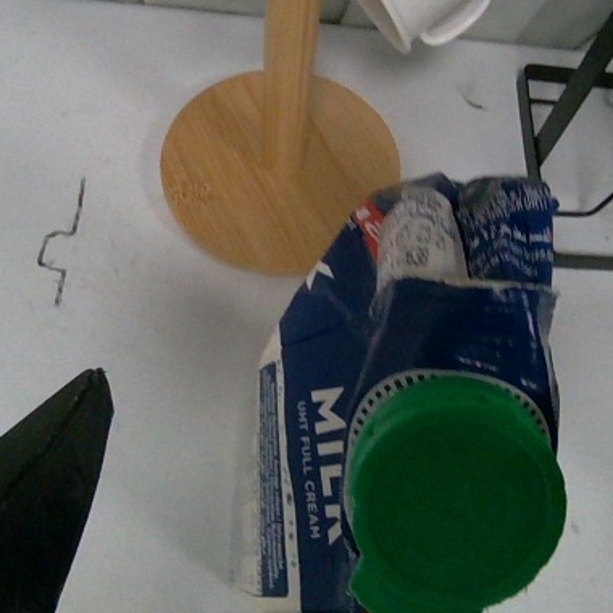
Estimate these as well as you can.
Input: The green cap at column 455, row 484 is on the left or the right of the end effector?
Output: It's right for the green cap at column 455, row 484.
